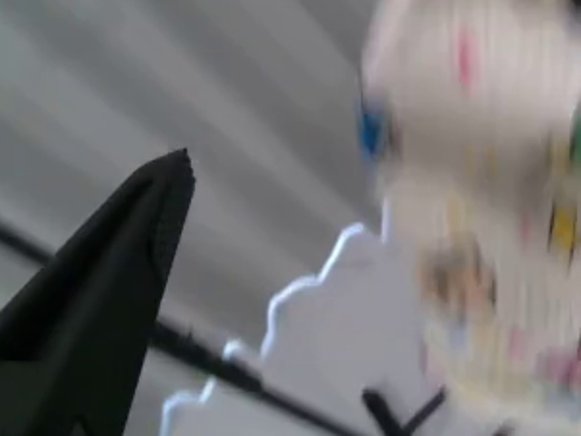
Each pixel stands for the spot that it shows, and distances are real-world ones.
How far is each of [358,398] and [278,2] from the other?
0.83 m

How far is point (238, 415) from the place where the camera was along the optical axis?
1.52 m

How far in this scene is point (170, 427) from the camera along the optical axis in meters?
1.65

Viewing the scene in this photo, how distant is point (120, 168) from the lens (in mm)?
1283

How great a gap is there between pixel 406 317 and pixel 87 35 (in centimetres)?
84.4

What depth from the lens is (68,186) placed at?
4.190 feet

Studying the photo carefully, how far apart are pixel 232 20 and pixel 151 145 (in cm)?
29.4

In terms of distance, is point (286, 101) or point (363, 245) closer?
point (286, 101)

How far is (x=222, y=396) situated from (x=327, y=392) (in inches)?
12.36

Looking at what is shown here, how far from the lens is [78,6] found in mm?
1125

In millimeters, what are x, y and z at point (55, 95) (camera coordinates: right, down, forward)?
(-419, -222, 1185)

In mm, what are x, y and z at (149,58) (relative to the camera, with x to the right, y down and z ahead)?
(-261, -299, 1210)

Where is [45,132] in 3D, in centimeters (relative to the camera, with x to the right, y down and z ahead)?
(-44.4, -15.9, 121.3)

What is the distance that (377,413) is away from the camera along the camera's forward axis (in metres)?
1.26

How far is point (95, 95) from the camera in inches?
47.66

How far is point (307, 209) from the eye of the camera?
1.52 meters

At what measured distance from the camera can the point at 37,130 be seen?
1207mm

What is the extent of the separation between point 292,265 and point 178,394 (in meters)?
0.44

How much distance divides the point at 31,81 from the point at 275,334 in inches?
31.47

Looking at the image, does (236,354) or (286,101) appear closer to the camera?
(286,101)
